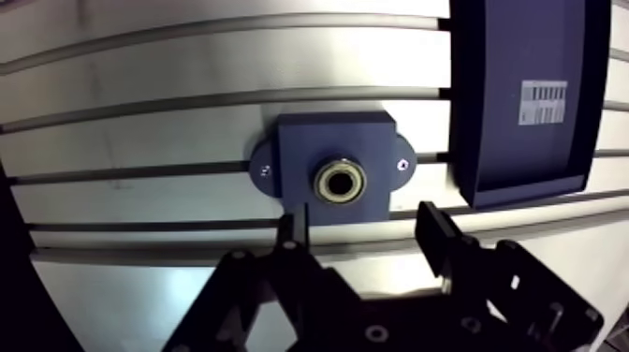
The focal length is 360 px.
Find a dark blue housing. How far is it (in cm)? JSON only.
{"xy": [309, 140], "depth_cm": 22.2}
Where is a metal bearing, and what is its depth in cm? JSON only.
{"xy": [340, 181], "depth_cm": 23.4}
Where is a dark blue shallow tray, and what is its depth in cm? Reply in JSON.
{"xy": [519, 102], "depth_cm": 23.2}
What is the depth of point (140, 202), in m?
0.266
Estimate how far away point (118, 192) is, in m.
0.261
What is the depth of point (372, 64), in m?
0.225
